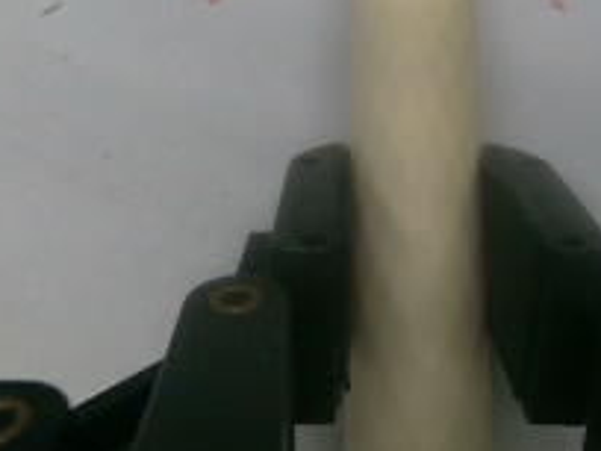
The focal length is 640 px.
(1) The spot at pixel <343, 78> — depth?
A. 21 cm
B. 13 cm
Solution: B.
(2) Please report the distance between the lens and the spot at pixel <334, 163>.
A. 6 cm
B. 9 cm
Solution: B.
(3) Estimate the true distance between the spot at pixel <375, 63> and the spot at pixel <549, 246>.
A. 4 cm
B. 6 cm
Solution: A.
